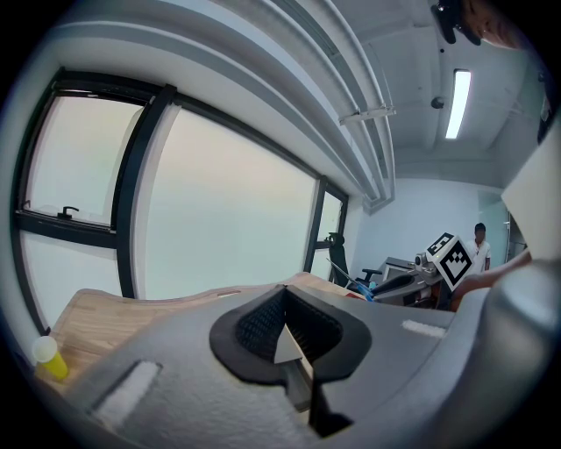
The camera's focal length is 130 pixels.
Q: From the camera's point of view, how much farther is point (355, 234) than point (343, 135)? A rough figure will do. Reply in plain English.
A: Relative to point (343, 135), point (355, 234) is further back by 98 centimetres.
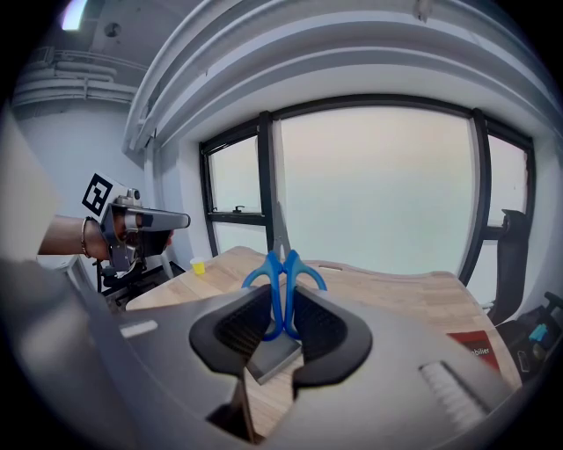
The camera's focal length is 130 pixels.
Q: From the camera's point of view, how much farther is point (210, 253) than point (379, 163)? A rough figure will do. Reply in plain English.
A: Relative to point (379, 163), point (210, 253) is further back by 86 centimetres.
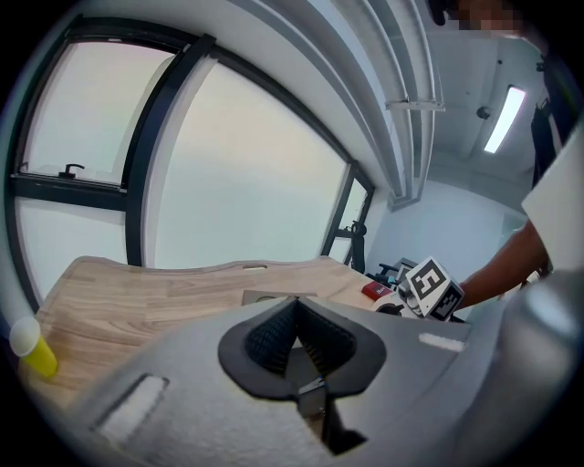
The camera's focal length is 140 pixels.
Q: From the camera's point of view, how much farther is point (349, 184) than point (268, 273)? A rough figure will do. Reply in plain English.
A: Relative to point (268, 273), point (349, 184) is further back by 91 centimetres.
